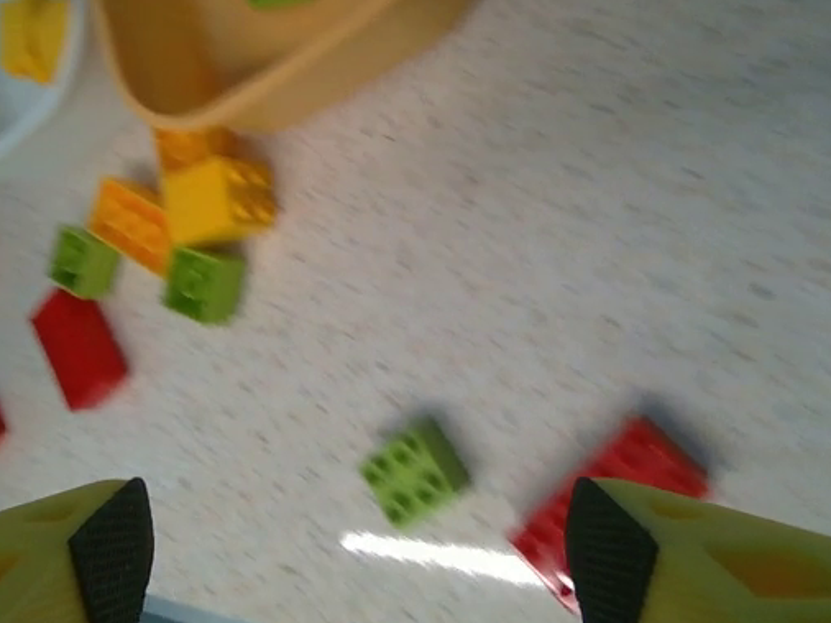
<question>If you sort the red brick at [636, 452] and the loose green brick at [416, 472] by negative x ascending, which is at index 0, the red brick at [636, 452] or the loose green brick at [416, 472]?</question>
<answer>the red brick</answer>
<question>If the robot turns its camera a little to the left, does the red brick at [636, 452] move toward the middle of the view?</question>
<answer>no</answer>
